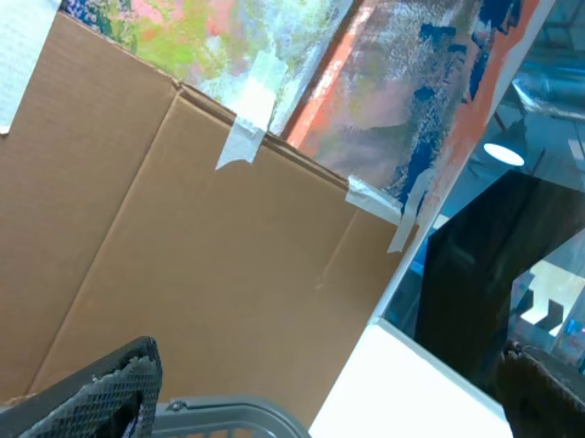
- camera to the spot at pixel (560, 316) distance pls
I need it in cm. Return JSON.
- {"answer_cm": 65.2}
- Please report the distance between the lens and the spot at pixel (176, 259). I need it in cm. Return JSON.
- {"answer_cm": 53.9}
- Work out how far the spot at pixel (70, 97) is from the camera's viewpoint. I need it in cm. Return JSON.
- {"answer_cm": 40.3}
